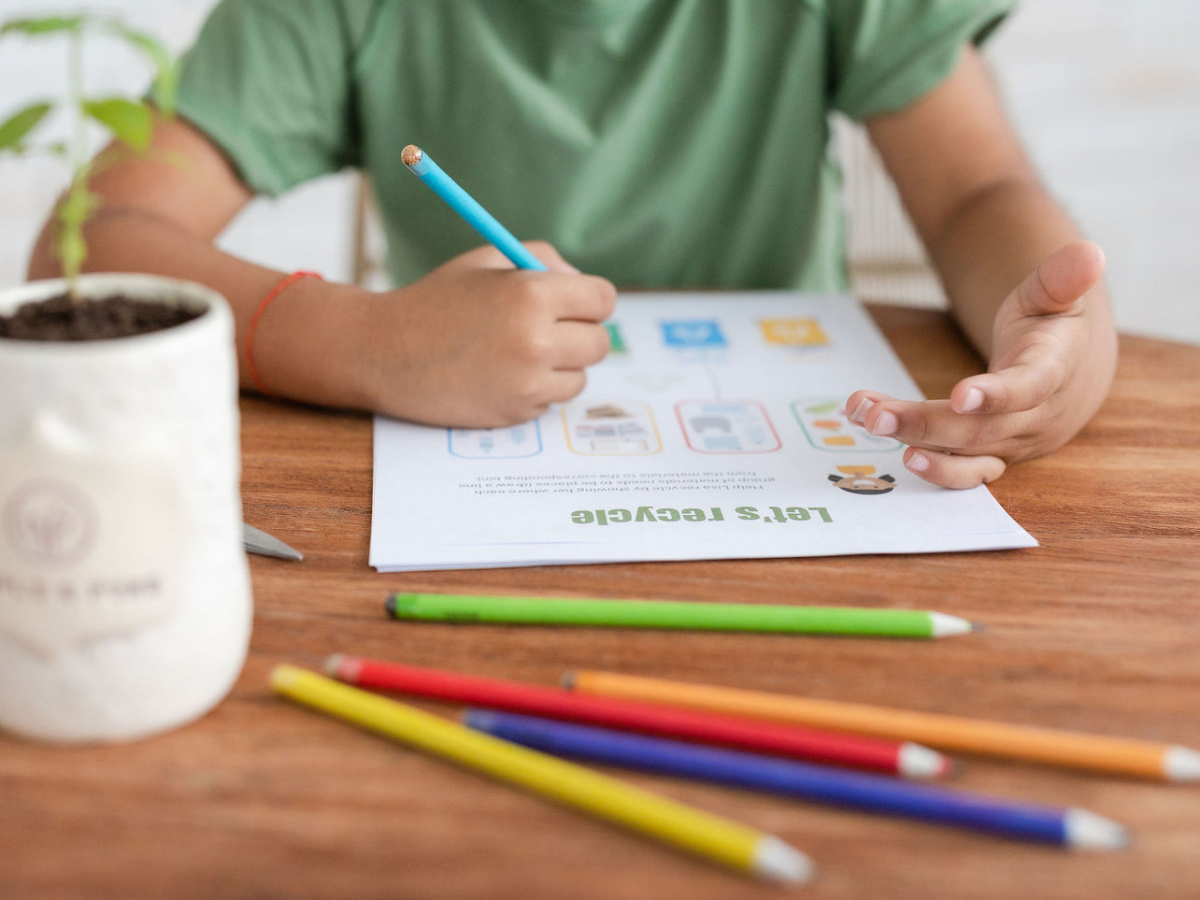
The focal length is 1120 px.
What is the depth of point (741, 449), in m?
0.496
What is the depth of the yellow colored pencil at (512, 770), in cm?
29.2
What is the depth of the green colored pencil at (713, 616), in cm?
37.5
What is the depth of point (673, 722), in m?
0.313
